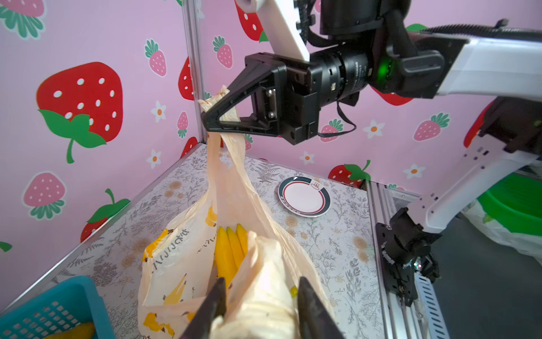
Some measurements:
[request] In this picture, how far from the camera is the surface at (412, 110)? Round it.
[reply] I'd estimate 58cm.
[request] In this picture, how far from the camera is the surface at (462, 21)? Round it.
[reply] I'd estimate 45cm.
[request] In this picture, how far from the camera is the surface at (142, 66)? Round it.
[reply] I'd estimate 53cm.
